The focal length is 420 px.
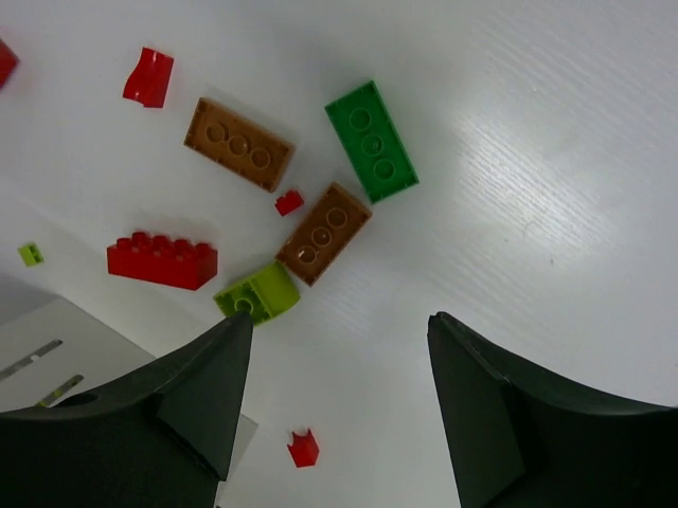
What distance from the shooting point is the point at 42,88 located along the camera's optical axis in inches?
10.86

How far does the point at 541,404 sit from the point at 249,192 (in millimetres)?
239

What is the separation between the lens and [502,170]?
0.245 m

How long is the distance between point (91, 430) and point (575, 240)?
26.3 centimetres

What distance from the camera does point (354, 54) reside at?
239mm

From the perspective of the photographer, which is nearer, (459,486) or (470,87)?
(459,486)

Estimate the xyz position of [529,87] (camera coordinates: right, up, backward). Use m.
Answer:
(0.101, 0.095, -0.229)

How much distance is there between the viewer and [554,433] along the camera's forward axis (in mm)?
62

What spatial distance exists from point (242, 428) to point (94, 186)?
21.0 cm

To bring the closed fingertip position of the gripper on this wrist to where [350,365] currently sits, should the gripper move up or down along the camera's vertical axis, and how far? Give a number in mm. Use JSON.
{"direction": "down", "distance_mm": 56}

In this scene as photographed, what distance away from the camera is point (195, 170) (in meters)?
0.277

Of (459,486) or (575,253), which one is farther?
(575,253)

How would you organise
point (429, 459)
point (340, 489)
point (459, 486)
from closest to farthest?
point (459, 486) → point (429, 459) → point (340, 489)

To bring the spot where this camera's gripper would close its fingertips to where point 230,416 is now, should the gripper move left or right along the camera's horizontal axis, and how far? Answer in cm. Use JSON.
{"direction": "left", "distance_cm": 3.1}

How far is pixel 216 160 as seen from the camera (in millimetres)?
262

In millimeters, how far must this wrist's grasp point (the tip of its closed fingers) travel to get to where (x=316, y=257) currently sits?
124

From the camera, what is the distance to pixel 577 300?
0.262 metres

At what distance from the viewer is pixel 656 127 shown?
0.739 ft

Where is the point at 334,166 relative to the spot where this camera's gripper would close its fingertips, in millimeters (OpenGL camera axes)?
(-5, 79, -112)

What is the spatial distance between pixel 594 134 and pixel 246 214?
21.6cm

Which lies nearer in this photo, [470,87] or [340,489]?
[470,87]

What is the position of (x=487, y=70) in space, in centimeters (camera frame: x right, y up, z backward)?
(7.8, 10.5, -23.0)

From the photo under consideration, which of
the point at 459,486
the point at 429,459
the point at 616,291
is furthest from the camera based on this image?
the point at 429,459

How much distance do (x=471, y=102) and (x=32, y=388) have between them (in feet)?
1.045

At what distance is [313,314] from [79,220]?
0.185 meters

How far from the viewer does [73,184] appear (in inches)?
11.61

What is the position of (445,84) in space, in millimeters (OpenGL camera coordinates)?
(56, 99, -236)
